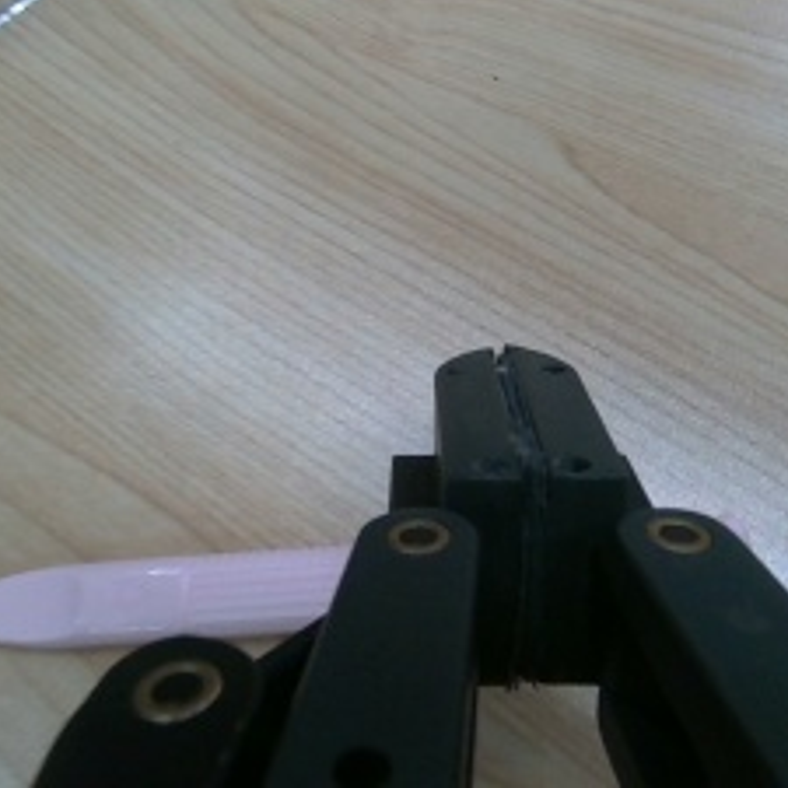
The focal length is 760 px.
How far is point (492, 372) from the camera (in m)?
0.096
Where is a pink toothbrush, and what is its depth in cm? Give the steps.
Pixel: (40, 607)
Edges: (14, 575), (19, 645)
Span in pixels = √((19 − 14)² + (645 − 575)²) = 70 px
Actual span ≈ 1.1 cm
Depth = focal length × actual span ÷ span in pixels = 760 × 1.1 ÷ 70 = 11.9 cm
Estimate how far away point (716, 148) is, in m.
0.147
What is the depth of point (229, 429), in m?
0.134
